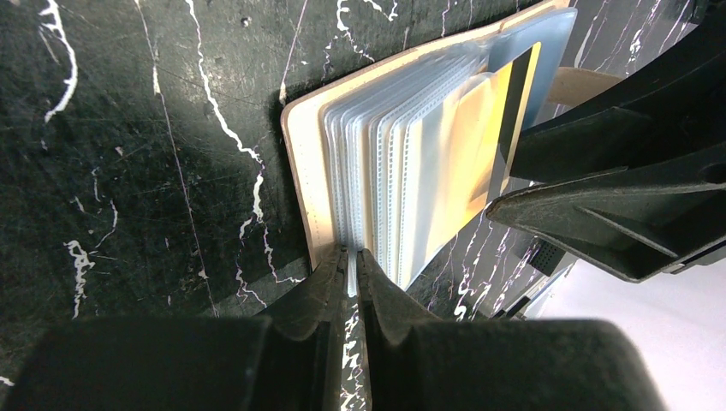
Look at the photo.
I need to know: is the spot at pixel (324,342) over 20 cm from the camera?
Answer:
no
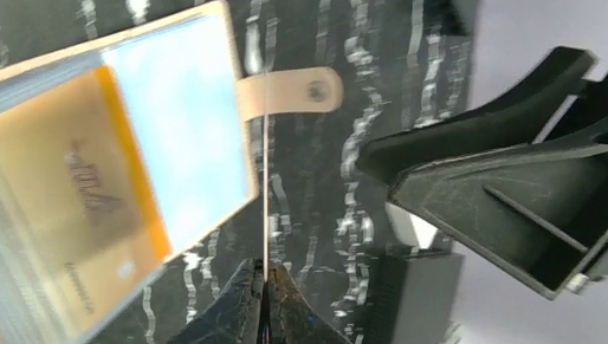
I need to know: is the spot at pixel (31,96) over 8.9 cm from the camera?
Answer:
yes
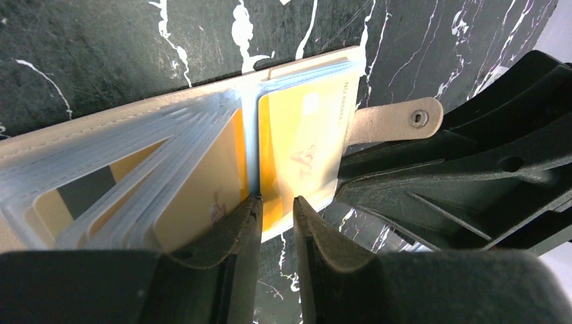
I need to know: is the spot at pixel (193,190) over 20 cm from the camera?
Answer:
no
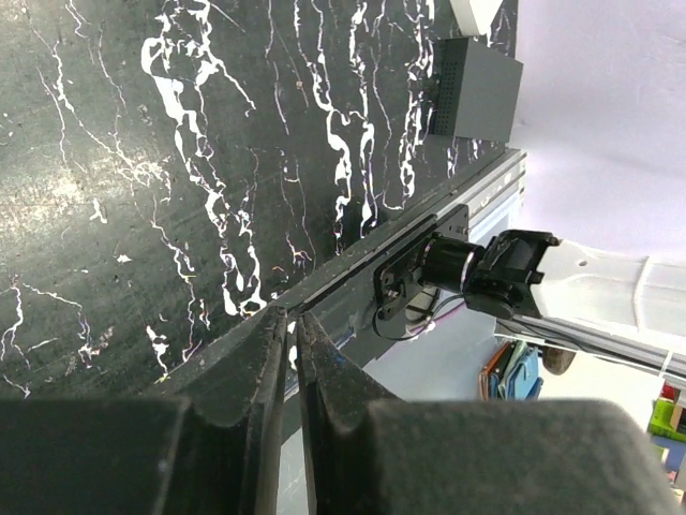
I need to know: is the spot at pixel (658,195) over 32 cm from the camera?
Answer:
yes
